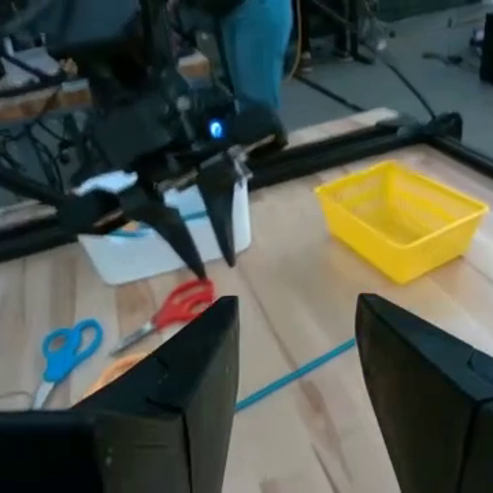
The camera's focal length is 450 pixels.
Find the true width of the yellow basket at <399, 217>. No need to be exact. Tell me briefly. 17cm, roughly.
